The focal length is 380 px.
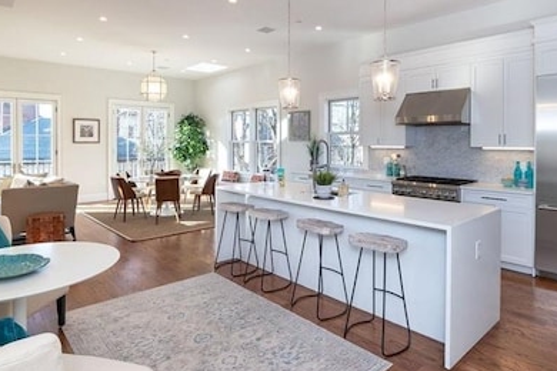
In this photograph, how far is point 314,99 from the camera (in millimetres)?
6896

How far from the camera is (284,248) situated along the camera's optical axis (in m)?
4.06

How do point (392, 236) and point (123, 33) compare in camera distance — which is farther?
point (123, 33)

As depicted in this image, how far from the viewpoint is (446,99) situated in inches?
180

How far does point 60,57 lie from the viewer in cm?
806

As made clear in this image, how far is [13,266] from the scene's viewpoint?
2.01m

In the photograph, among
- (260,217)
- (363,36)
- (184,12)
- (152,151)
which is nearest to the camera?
(260,217)

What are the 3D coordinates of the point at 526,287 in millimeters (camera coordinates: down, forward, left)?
(1009, 3748, -2492)

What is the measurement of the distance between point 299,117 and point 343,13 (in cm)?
259

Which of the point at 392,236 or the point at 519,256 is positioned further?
the point at 519,256

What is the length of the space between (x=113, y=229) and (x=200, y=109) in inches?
191

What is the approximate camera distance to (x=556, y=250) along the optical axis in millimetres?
3786

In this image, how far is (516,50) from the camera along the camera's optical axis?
4078 millimetres

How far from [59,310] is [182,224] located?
3.65m

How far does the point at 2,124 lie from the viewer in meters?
8.15

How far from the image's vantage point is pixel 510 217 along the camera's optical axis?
4127 millimetres

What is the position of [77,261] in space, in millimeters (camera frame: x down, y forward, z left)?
(396, 2146, 1064)

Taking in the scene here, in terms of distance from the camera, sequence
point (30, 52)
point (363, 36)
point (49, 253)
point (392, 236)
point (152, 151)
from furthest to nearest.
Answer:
point (152, 151) → point (30, 52) → point (363, 36) → point (392, 236) → point (49, 253)

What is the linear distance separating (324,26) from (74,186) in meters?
4.31

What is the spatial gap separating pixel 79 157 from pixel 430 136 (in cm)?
773

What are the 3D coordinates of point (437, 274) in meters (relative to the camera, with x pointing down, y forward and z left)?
(0.65, 2.79, -1.18)

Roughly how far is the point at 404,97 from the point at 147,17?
12.2 ft
